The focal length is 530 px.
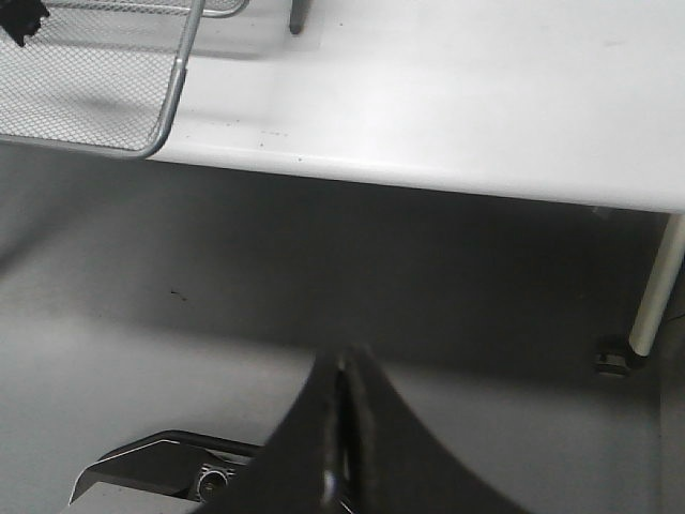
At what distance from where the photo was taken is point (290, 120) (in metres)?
0.403

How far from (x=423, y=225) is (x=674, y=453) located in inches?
24.14

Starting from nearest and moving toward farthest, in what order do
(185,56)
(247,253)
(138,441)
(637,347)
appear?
(185,56)
(637,347)
(138,441)
(247,253)

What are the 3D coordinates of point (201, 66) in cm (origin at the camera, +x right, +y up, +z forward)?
(-11.0, 14.2, 42.4)

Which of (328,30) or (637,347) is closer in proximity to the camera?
(328,30)

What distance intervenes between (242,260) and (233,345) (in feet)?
0.612

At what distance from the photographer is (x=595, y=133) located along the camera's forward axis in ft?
1.238

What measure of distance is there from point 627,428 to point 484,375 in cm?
26.9

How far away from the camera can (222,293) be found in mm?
1156

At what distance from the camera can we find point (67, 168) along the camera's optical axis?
1296 mm

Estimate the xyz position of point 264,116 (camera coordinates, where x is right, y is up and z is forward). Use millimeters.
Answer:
(-57, 99, 405)

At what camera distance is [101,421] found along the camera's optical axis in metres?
1.095

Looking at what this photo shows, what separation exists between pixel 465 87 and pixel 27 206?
1218 mm

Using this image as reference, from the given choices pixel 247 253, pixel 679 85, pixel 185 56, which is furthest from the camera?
pixel 247 253

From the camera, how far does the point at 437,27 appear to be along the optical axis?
41.7cm

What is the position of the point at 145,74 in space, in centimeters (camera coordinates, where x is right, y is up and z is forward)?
(-15.6, 13.7, 42.7)

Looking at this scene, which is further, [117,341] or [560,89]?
[117,341]

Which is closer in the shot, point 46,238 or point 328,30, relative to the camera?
point 328,30

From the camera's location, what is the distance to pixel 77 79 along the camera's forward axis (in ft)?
1.433

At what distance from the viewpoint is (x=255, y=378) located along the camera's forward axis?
1092 millimetres

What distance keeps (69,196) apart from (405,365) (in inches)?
34.80

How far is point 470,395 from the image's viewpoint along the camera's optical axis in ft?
3.421

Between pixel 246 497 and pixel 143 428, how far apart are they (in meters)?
1.142
